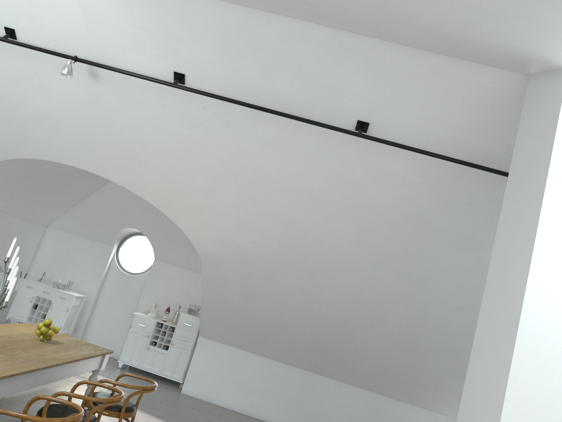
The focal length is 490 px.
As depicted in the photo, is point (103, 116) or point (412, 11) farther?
point (103, 116)

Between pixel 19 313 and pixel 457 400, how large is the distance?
7.13 m

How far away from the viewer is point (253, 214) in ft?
19.2

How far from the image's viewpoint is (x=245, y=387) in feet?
25.3

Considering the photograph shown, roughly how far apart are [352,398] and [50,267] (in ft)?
19.2

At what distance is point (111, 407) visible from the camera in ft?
14.4

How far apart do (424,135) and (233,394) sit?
527cm

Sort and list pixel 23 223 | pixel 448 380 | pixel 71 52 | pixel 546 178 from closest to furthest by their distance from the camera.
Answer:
pixel 546 178
pixel 71 52
pixel 448 380
pixel 23 223

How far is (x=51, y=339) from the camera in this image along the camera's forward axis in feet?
15.4

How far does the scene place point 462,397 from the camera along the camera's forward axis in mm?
3458

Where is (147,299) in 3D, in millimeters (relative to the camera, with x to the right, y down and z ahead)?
(-2406, 1866, 8793)

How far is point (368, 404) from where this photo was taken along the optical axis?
7.57 metres

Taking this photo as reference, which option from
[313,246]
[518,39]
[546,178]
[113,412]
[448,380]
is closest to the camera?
[518,39]

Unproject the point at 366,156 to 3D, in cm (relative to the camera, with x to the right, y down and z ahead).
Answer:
(86, -40, 491)

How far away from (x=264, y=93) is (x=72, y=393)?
3.07 metres

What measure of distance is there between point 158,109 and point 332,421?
213 inches

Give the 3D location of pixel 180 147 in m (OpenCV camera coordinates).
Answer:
(-1.14, -0.55, 5.49)

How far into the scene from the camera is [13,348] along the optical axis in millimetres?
4091

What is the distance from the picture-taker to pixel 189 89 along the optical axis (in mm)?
4781

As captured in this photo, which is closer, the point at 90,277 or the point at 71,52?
the point at 71,52

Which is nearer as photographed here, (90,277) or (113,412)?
(113,412)

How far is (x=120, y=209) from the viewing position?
8.47 metres

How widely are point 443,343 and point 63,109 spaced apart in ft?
18.2
